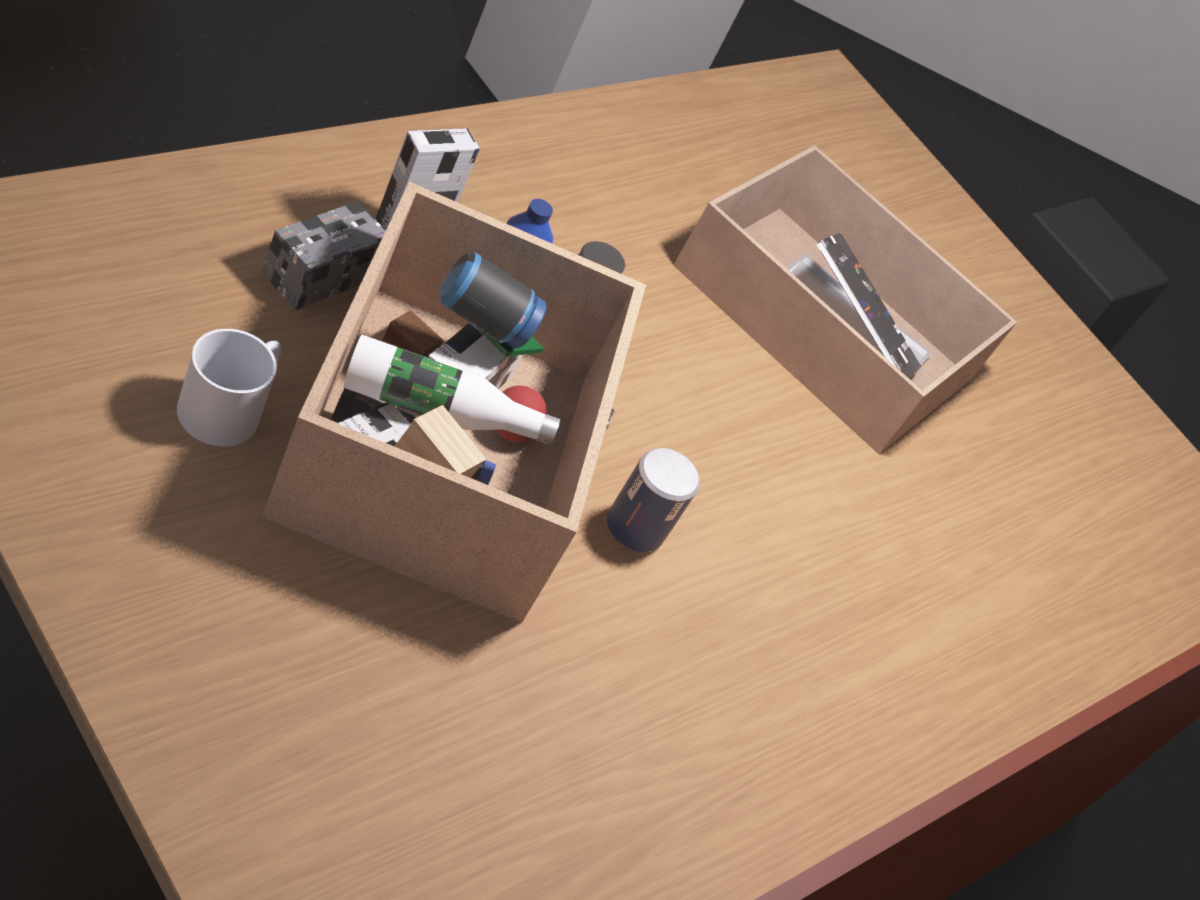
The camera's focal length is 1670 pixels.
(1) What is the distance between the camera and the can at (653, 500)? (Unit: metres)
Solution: 1.85 m
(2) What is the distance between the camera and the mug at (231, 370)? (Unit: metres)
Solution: 1.84 m
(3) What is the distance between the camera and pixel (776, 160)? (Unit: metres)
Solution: 2.52 m
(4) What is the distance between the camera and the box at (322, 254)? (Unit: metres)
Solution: 1.94 m
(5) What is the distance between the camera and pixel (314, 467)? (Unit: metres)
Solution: 1.69 m
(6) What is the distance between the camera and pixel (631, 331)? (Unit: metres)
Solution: 1.90 m
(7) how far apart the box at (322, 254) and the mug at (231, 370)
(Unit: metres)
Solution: 0.19 m
